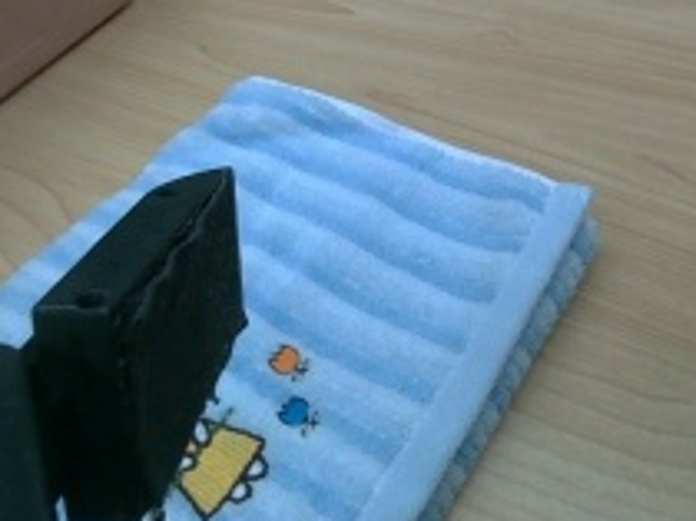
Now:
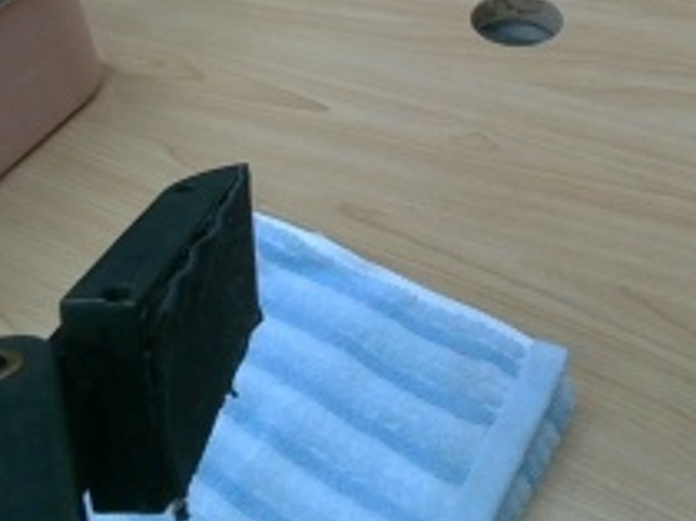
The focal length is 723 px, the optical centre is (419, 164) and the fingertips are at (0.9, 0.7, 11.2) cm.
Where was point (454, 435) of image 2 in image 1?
[482, 264]
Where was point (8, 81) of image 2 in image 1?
out of view
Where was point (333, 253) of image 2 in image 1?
[362, 117]
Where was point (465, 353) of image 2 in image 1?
[492, 196]
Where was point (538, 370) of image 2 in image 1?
[564, 205]
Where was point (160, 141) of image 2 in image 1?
[192, 41]
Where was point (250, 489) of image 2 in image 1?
[286, 310]
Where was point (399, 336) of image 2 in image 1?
[427, 187]
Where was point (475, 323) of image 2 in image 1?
[501, 170]
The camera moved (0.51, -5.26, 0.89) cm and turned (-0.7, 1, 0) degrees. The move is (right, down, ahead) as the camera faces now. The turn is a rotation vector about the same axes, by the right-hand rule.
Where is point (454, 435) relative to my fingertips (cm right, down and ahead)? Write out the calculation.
In image 1: (482, 264)
Lens distortion: small
Without the rotation = (482, 264) rotated by (0.7, -1, 0) degrees = (469, 255)
Parallax in y = 255 - 435 = -180 px
Pixels from centre = 255 - 164 = 91 px
Depth = (focal length * move down - pixels from centre * move ahead) / parallax = (723 * (-5.26) - 91 * 0.89) / (-180) = (-3802.98 - 80.99) / (-180) = -3883.97 / (-180) = 21.6 cm
Right of the camera = (x - centre x) * depth / focal length = (454 - 419) * 21.6 / 723 = 1.0 cm
Down from the camera = (y - centre y) * depth / focal length = (435 - 164) * 21.6 / 723 = 8.1 cm
From the fingertips = (right, down, depth) - fingertips = (1.0, 8.1, 21.6) - (0.9, 0.7, 11.2) = (0.1, 7.4, 10.4) cm
Would closing now pinch that exact spot? no
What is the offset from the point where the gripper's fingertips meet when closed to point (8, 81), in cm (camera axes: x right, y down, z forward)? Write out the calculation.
In image 1: out of view, so can't triangulate
Depth ≈ 30.2 cm
Right of the camera = (x - centre x) * depth / focal length = (8 - 419) * 30.2 / 723 = -17.2 cm
Down from the camera = (y - centre y) * depth / focal length = (81 - 164) * 30.2 / 723 = -3.5 cm
From the fingertips = (right, down, depth) - fingertips = (-17.2, -3.5, 30.2) - (0.9, 0.7, 11.2) = (-18.1, -4.2, 19.0) cm
Would closing now pinch that exact spot? no
